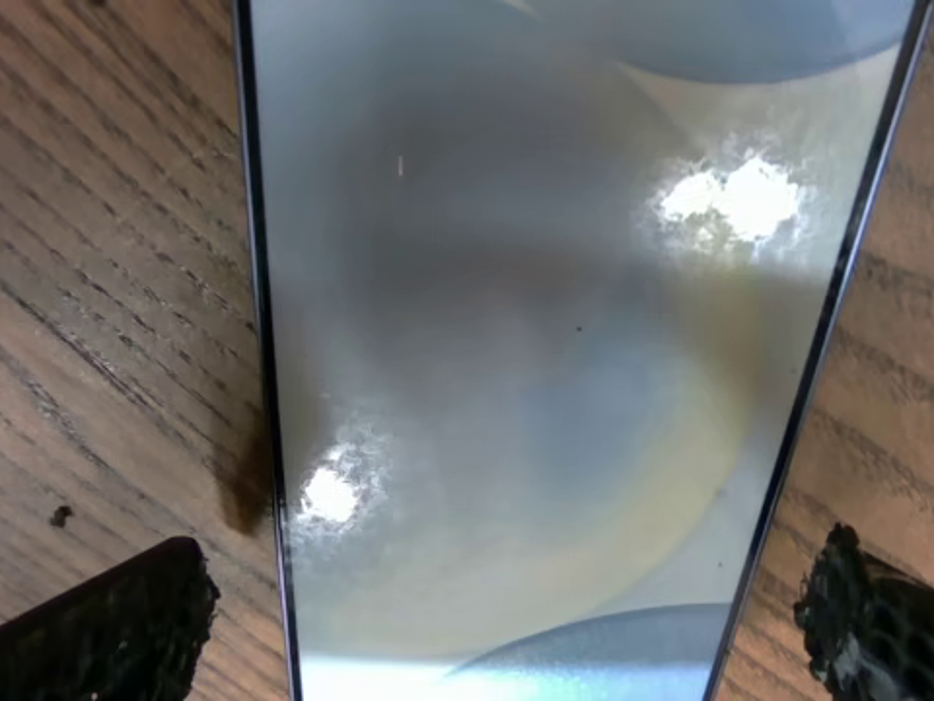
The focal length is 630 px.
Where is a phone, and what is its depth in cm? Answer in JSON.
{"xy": [563, 176], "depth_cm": 7.9}
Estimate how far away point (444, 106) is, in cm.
7.6
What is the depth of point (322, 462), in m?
0.094
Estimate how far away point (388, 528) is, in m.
0.098
